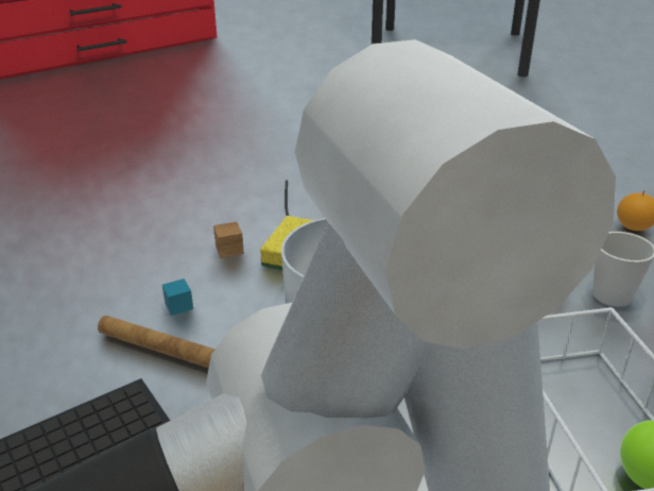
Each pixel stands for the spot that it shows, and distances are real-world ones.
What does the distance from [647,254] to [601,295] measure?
0.081m

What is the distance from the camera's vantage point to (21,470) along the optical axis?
699 millimetres

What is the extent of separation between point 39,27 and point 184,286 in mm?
1170

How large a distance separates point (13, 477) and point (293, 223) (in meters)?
0.547

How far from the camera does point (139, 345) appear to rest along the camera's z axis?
2.911 feet

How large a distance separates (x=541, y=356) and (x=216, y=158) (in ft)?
2.499

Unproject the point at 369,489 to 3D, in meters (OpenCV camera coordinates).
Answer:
(0.020, 0.116, 0.329)

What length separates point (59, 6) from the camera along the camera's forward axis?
1771 millimetres

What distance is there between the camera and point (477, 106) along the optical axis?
0.734ft

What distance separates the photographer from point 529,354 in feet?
0.981

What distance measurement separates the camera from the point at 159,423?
75.6 centimetres

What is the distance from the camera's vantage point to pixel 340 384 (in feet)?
0.965

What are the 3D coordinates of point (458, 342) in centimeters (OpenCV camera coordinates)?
(4.8, 3.5, 25.1)

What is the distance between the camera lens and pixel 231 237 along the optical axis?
1.048 meters
